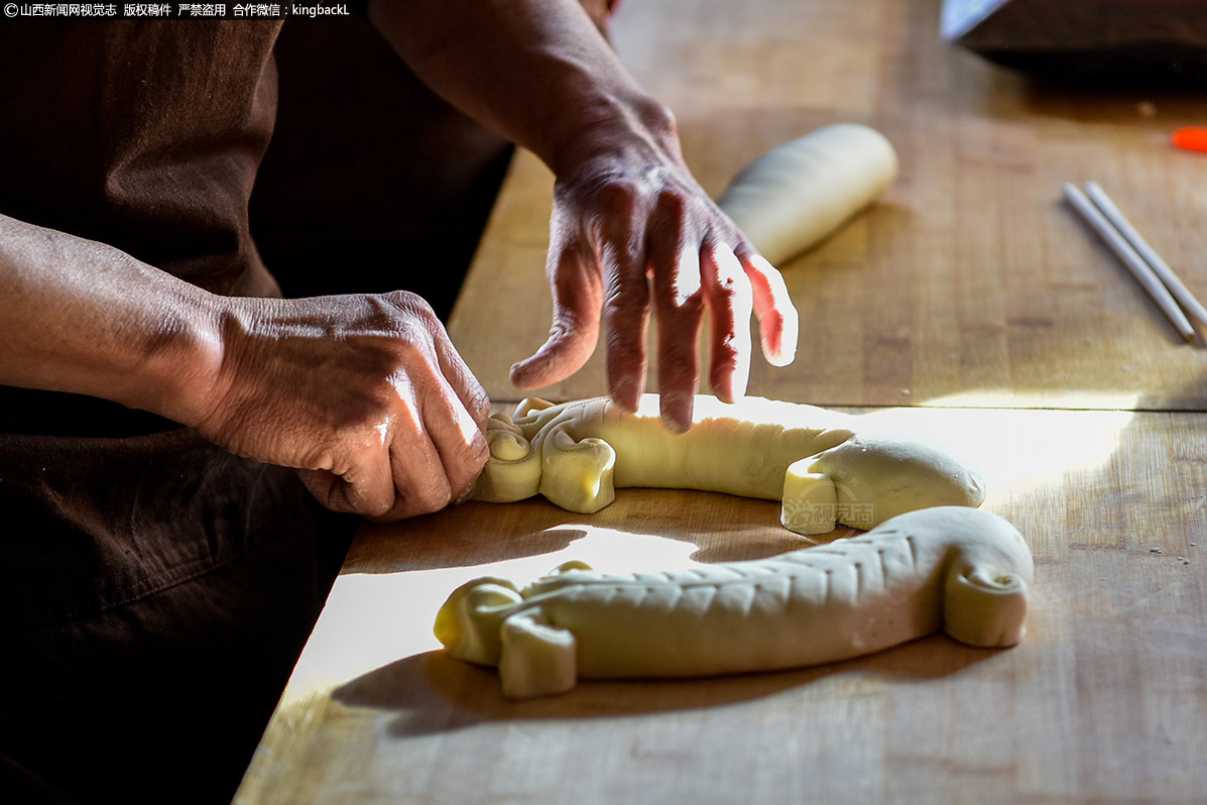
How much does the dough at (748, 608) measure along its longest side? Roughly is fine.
Roughly 259 mm.
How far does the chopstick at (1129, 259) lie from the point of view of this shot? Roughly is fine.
Roughly 1136 mm.
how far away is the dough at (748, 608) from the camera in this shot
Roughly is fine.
Roughly 785 mm.
